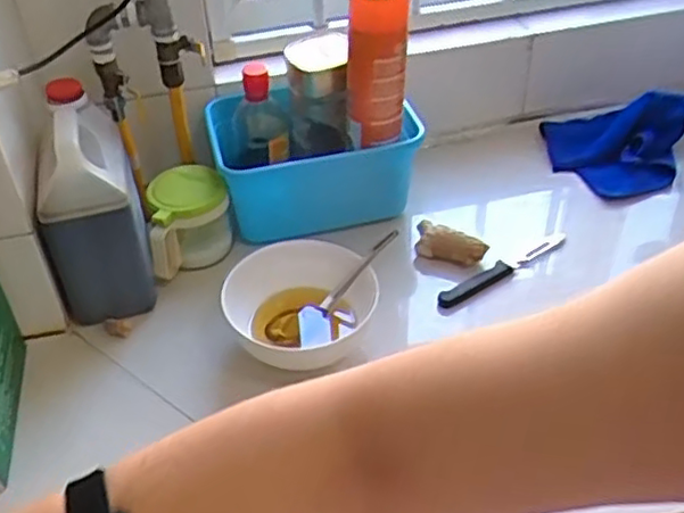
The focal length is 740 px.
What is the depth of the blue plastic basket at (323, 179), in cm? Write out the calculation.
Endpoints: (207, 135), (426, 135)
True size ≈ 25.9 cm
Size in pixels = 426 - 207 = 219 px
Depth = focal length · true size / size in pixels = 740 · 25.9 / 219 = 87.5 cm
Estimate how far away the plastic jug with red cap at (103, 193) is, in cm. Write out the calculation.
Endpoints: (57, 78), (120, 337)
True size ≈ 28.7 cm
Size in pixels = √((120 - 57)² + (337 - 78)²) = 267 px
Depth = focal length · true size / size in pixels = 740 · 28.7 / 267 = 79.5 cm
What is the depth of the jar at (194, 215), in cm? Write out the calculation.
Endpoints: (169, 168), (169, 281)
True size ≈ 12.9 cm
Size in pixels = 281 - 168 = 113 px
Depth = focal length · true size / size in pixels = 740 · 12.9 / 113 = 84.5 cm
